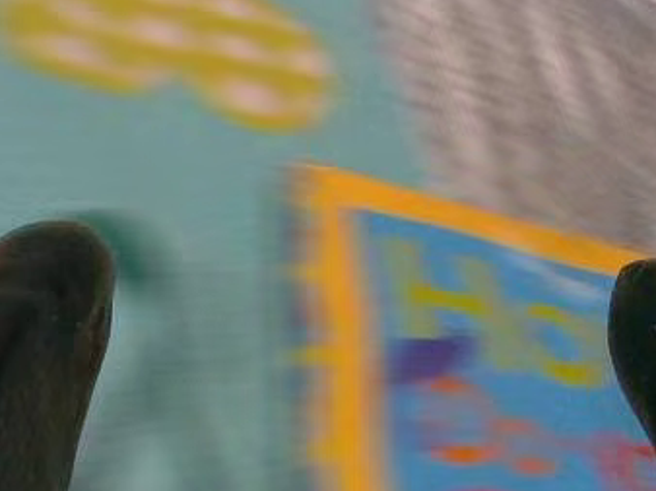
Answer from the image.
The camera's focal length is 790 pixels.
Check if the surface at x=286, y=101 is closer to camera than the surface at x=152, y=336. Write 1 for yes and 0 for no.
=> 0
The surface at x=59, y=115 is how far from the camera?
=> Maybe 0.234 meters.
Report the depth value at the surface at x=214, y=187.
=> It's about 0.234 meters away.
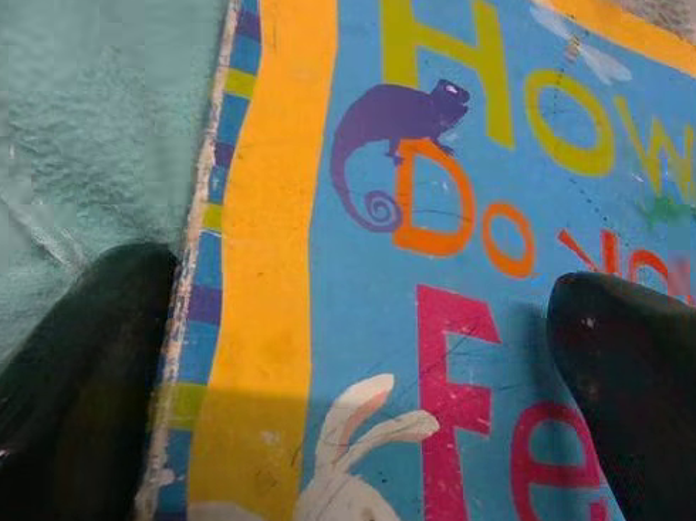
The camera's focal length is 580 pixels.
Check if the surface at x=16, y=398 is closer to camera than the surface at x=568, y=408. Write 1 for yes and 0 for no.
=> 1
The surface at x=30, y=348 is how far from the camera?
=> Maybe 0.067 meters.
Report the depth value at the surface at x=558, y=95.
=> It's about 0.142 meters away.
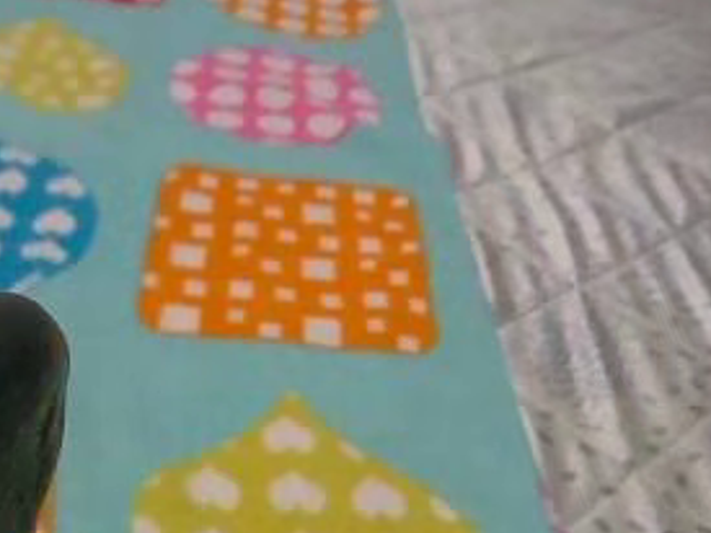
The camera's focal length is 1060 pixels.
Check if the surface at x=308, y=63 is closer to camera than the surface at x=528, y=252. Write 1 for yes and 0 for no.
=> 0
The surface at x=420, y=425 is how far from the camera?
=> Maybe 0.420 meters.
Report the depth value at the surface at x=515, y=40.
=> It's about 0.797 meters away.
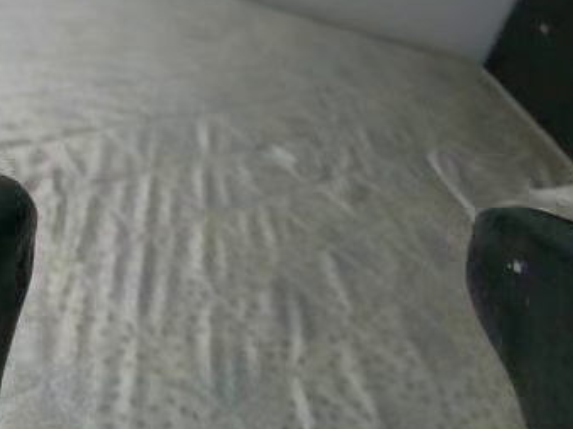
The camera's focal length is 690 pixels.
Check if the surface at x=210, y=282 is closer to camera than the surface at x=68, y=316. Write 1 for yes and 0 for no.
=> 0
The surface at x=38, y=419 is how far from the camera?
=> Maybe 0.479 meters.
Report the depth value at the surface at x=563, y=176.
=> It's about 1.231 meters away.
